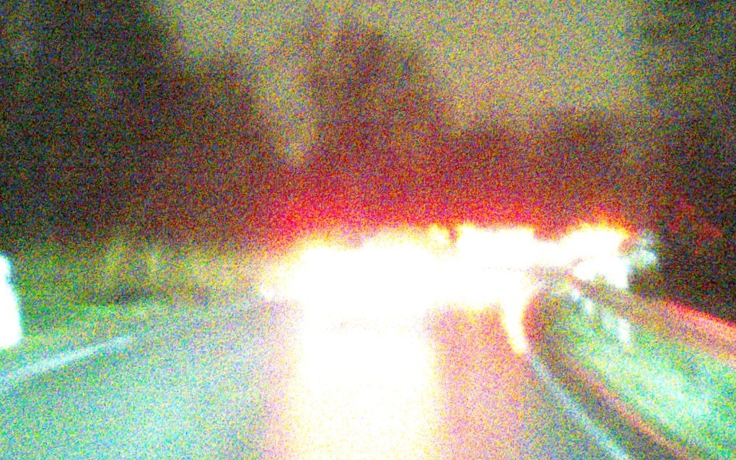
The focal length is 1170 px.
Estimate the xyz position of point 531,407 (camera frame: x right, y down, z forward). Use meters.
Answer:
(1.42, 1.48, 10.26)

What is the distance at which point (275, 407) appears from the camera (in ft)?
31.3

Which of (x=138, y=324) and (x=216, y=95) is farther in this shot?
(x=216, y=95)

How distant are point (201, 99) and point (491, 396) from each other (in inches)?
992

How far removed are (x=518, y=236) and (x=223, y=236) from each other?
33.0ft

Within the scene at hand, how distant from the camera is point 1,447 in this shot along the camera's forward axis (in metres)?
7.75

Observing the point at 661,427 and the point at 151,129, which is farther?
the point at 151,129

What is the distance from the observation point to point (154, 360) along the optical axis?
12894 millimetres

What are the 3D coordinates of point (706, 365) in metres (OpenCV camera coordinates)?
(3.02, 1.16, 10.60)

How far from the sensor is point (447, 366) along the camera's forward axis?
40.2 feet

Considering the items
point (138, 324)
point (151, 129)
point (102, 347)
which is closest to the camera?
point (102, 347)

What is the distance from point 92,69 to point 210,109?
12.8 meters

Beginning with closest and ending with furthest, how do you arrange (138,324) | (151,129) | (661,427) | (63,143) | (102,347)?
(661,427) < (102,347) < (138,324) < (63,143) < (151,129)

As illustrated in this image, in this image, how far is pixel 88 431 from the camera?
8.34 meters

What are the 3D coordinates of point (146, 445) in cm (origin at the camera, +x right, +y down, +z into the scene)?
(-150, 139, 783)

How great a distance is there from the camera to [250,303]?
22458mm

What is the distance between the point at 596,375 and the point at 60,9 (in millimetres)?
12525

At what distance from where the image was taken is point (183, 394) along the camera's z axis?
10.1 m

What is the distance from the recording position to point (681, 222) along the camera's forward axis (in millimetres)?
27584

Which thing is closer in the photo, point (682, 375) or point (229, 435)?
point (229, 435)

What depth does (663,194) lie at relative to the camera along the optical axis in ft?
93.5

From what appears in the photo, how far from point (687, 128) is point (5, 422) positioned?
2337 cm

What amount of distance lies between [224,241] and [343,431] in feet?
103
